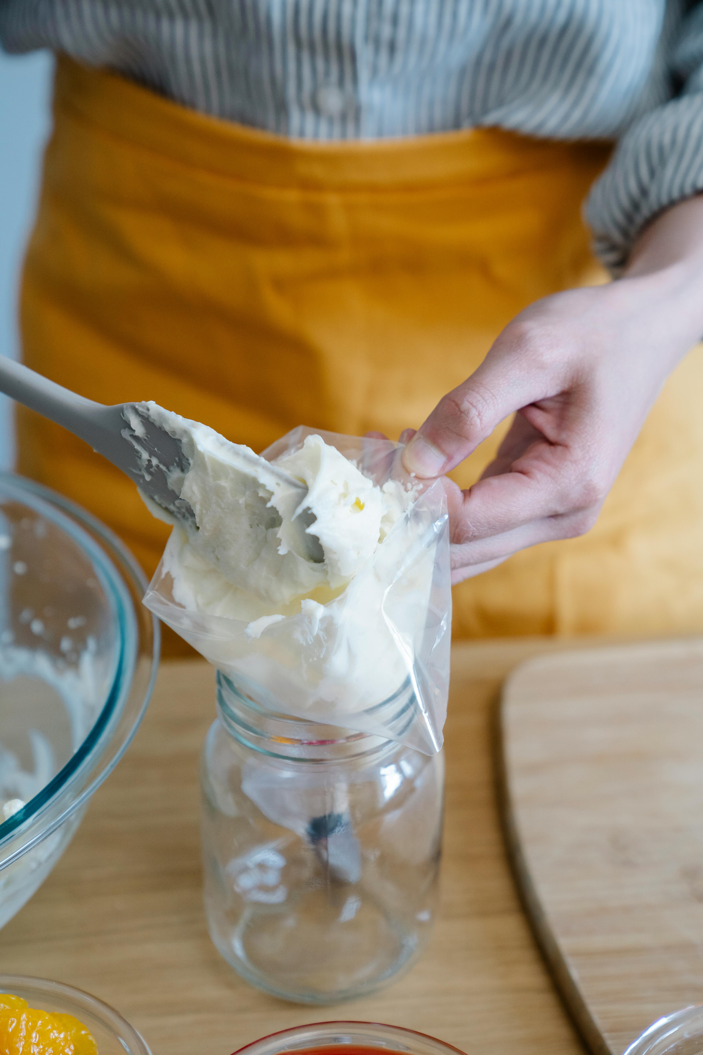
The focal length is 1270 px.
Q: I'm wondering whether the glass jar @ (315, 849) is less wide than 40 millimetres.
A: Nope.
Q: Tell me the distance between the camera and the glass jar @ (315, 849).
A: 519 millimetres.
